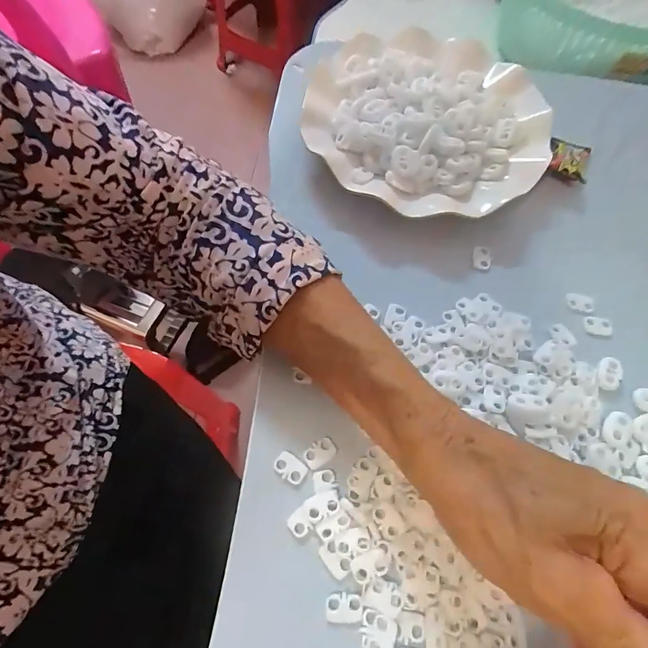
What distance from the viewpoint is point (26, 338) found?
29.5cm

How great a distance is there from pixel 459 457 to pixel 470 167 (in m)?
0.23

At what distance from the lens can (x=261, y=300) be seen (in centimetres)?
22.6

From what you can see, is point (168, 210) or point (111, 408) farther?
point (111, 408)

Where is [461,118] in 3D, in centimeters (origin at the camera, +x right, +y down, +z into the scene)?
(10.2, -15.3, 31.7)

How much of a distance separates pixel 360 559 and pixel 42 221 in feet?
0.79

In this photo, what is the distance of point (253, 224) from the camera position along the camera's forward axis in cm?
23.8

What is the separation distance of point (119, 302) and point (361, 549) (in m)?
0.80

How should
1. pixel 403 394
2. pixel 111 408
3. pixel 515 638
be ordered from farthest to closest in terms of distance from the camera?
pixel 111 408 > pixel 515 638 > pixel 403 394

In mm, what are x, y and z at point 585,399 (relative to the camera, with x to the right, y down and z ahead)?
(158, 46, 259)

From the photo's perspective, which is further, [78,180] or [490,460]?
[78,180]

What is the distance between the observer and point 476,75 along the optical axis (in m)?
0.35

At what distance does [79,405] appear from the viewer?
12.94 inches

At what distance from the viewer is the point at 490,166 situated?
0.32m

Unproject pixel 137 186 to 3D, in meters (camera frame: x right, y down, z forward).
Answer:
(-0.100, -0.074, 0.229)

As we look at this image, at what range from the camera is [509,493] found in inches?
6.07

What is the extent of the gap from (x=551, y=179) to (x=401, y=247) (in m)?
0.13

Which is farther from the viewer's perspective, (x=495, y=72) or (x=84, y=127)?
(x=495, y=72)

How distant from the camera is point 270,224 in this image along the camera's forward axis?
0.24m

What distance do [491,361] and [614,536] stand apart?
0.13 metres

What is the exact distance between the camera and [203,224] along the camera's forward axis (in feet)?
0.79

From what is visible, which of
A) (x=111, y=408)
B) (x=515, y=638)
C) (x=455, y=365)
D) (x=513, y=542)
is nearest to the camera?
(x=513, y=542)

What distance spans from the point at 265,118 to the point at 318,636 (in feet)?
6.17
